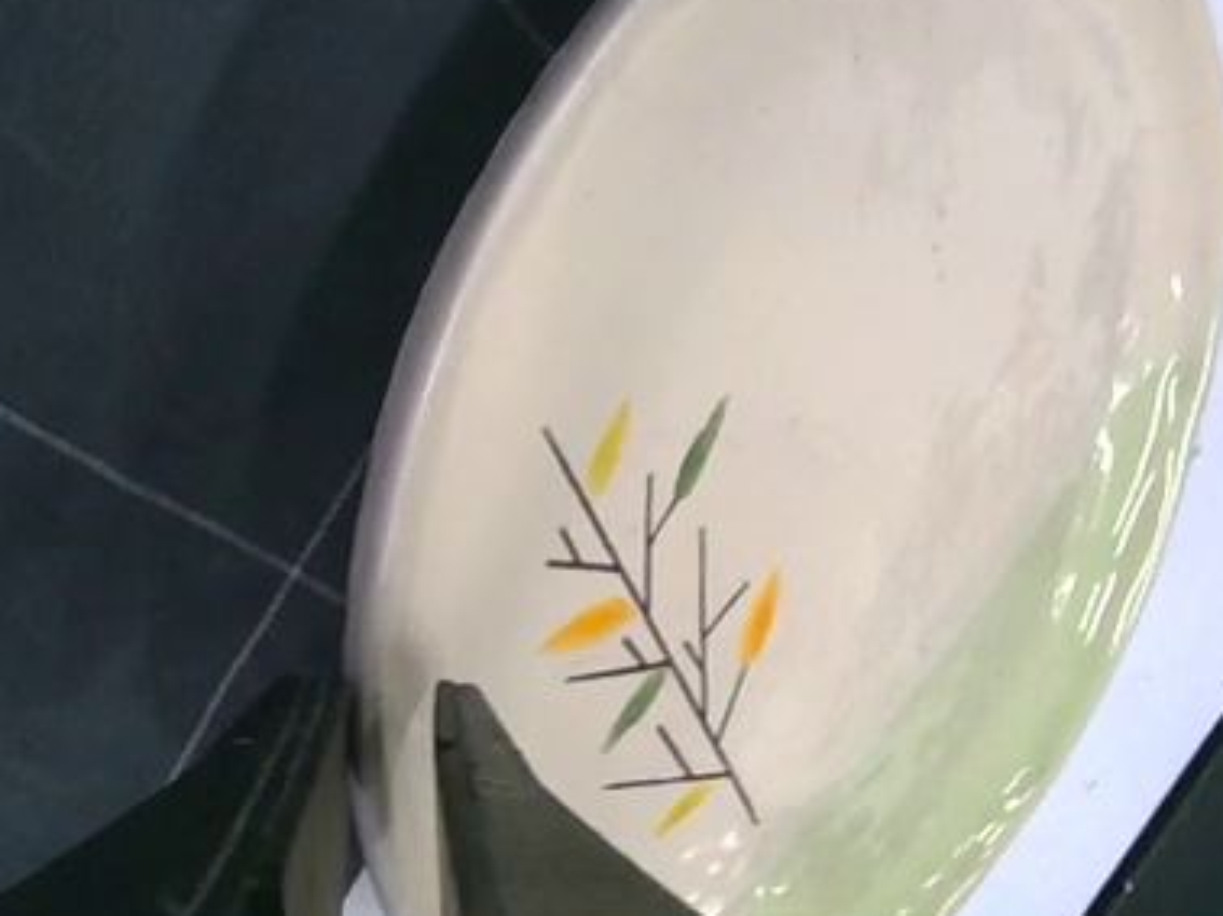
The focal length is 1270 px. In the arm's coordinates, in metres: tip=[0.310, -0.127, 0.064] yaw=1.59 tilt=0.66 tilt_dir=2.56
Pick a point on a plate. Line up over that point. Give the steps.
Plate: at (784, 451)
Spot straight below the gripper: (386, 693)
Gap right in the image ≈ 0.076 m
Gap up in the image ≈ 0.015 m
Image right, in the arm's axes = (cos(yaw), sin(yaw)) = (cos(1.59), sin(1.59)) = (-0.019, 1.000)
Image up, in the arm's axes = (-sin(yaw), cos(yaw)) = (-1.000, -0.019)
Move = gap right · image right + gap up · image up = 0.076 · (-0.019, 1.000) + 0.015 · (-1.000, -0.019) = (-0.016, 0.076) m
New position = tip + move = (0.310, -0.127) + (-0.016, 0.076) = (0.294, -0.051) m
Length of the move = √((-0.016)² + 0.076²) = 0.078 m
Lined up to begin with (within 0.02 m)? 0.078 ≥ 0.02, so no
